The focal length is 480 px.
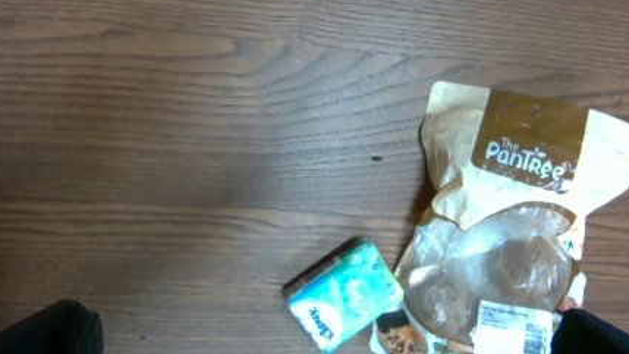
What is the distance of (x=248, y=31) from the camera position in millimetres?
345

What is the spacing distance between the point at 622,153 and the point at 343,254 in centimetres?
21.0

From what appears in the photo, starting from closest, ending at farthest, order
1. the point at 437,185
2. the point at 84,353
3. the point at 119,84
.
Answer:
the point at 84,353, the point at 119,84, the point at 437,185

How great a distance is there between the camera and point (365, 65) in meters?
0.36

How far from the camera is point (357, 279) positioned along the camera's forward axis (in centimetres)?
34.5

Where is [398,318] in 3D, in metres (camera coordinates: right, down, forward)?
(0.064, 0.108, 0.368)

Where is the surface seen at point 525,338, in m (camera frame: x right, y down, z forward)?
(0.145, 0.111, 0.327)

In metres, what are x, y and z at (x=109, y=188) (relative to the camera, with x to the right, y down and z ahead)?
(-0.145, 0.008, 0.339)

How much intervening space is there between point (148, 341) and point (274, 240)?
0.12m

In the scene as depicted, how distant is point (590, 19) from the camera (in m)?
0.39

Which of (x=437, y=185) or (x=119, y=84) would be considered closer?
(x=119, y=84)

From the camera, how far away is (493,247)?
34.4cm

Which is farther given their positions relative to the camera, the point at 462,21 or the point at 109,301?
the point at 462,21

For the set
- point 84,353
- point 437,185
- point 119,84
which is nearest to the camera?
point 84,353

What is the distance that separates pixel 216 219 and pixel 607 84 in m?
0.34

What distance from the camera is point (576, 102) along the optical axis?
0.39m

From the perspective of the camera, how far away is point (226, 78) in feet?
1.13

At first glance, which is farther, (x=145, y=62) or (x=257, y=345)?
(x=257, y=345)

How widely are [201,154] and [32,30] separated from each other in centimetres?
14.0

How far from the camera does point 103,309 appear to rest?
347 mm

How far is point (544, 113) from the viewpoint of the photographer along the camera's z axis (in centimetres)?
33.8

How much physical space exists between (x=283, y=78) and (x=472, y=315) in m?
0.22

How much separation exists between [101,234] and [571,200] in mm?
331
